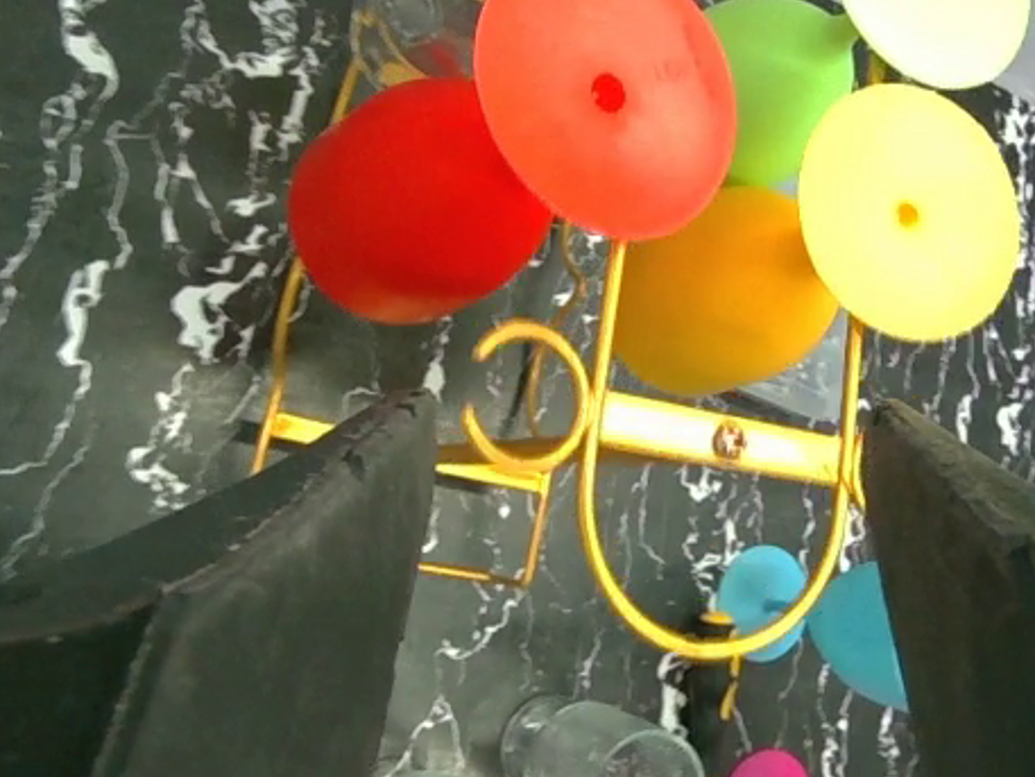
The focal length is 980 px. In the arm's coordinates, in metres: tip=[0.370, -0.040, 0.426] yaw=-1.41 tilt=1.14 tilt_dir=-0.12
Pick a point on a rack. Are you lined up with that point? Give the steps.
Rack: pixel (714, 438)
Where the gripper would land if it went straight down: (219, 458)
Gap right in the image: about 0.069 m
Gap up in the image: about 0.001 m
Image right, in the arm's axes = (cos(yaw), sin(yaw)) = (cos(-1.41), sin(-1.41)) = (0.160, -0.987)
Image up, in the arm's axes = (-sin(yaw), cos(yaw)) = (0.987, 0.160)
Move = gap right * image right + gap up * image up = 0.069 * (0.160, -0.987) + 0.001 * (0.987, 0.160) = (0.012, -0.068) m
Target = tip + move = (0.370, -0.040) + (0.012, -0.068) = (0.382, -0.108) m
Length of the move = sqrt(0.012^2 + (-0.068)^2) = 0.069 m
Lined up (within 0.02 m)? 0.069 >= 0.02, so no
